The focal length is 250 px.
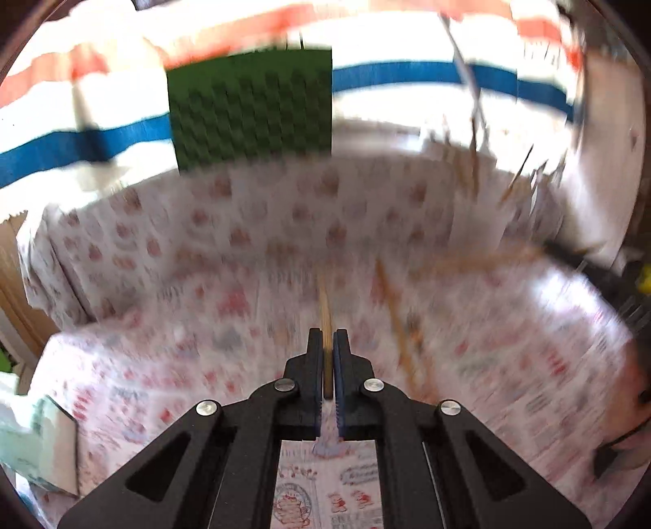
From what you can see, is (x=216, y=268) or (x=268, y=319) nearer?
(x=268, y=319)

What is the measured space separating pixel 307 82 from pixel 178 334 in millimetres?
297

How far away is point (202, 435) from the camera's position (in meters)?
0.049

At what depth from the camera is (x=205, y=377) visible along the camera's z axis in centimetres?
19.5

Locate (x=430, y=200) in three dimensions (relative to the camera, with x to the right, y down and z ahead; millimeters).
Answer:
(159, -106, 340)

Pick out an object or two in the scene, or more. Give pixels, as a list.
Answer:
- chopstick (324, 303)

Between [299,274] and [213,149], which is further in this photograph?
[299,274]

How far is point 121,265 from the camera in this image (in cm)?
29.6

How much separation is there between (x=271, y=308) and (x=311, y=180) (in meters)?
0.160

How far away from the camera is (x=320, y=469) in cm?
13.6

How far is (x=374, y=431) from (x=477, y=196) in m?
0.407

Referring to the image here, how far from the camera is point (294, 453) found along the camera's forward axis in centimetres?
14.6

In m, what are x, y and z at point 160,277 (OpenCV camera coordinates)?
(-0.239, 0.009, 0.311)

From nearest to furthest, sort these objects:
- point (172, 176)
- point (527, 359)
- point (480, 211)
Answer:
point (527, 359)
point (172, 176)
point (480, 211)

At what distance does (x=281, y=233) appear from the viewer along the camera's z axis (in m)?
0.328

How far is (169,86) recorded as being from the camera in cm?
16.5

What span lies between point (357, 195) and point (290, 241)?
110 millimetres

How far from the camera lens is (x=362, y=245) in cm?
36.7
